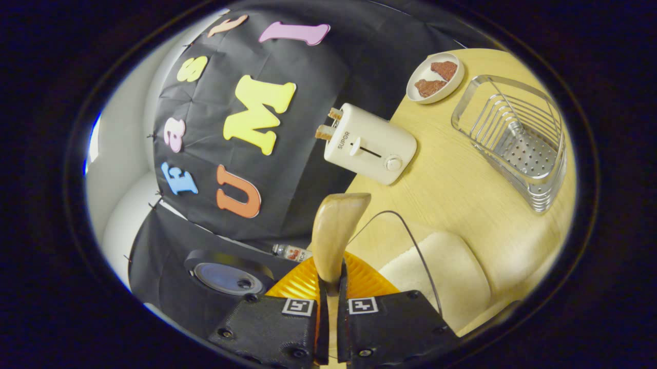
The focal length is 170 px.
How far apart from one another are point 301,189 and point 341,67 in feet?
2.154

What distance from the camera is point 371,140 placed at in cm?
29.8

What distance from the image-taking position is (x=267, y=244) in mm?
990

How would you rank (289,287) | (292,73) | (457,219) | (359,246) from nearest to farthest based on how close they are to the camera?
(289,287) < (457,219) < (359,246) < (292,73)

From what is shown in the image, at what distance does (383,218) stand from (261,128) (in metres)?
0.655

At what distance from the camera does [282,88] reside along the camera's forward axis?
553 millimetres

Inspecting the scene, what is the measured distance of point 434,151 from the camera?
0.909ft

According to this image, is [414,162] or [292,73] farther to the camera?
[292,73]

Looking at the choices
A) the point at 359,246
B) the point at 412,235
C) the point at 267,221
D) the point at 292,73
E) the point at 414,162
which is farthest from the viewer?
the point at 267,221

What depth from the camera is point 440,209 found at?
22.0cm

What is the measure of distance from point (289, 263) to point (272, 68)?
4.129 feet

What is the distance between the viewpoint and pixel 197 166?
0.765 m

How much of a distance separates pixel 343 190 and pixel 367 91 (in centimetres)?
51.7

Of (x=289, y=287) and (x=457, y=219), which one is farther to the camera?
(x=457, y=219)

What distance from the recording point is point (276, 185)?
2.621 ft

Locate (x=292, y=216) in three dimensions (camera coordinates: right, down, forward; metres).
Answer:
(-0.197, 0.177, 0.873)

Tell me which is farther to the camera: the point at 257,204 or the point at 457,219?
the point at 257,204

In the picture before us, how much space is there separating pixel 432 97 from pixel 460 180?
229 millimetres

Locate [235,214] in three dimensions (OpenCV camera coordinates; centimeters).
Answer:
(-57.1, 18.5, 88.6)

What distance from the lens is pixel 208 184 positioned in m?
0.816

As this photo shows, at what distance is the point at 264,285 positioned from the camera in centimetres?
33.2

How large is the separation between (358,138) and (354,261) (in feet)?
0.827

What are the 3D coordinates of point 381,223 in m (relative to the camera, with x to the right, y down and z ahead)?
(0.123, 0.094, 0.366)
